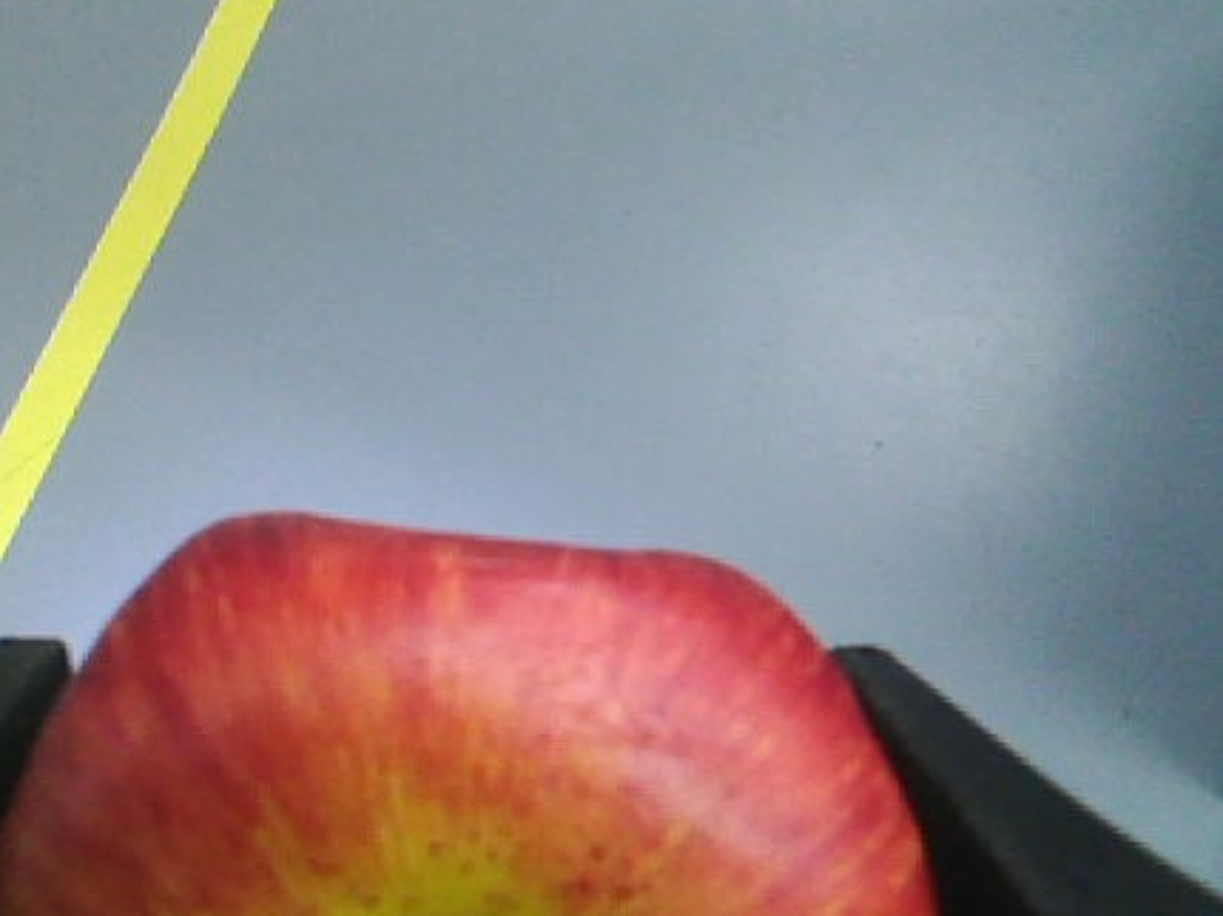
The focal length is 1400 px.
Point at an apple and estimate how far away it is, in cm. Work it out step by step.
Location: (399, 823)
Edges: (7, 817), (911, 817)
Size in the image = 911 − 7 = 904 px
Real size ≈ 6.1 cm
Distance from the camera = focal length × real size / size in the image = 1400 × 6.1 / 904 = 9.4 cm
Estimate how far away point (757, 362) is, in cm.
118.7
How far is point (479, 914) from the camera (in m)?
0.09
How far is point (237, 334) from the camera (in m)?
1.25
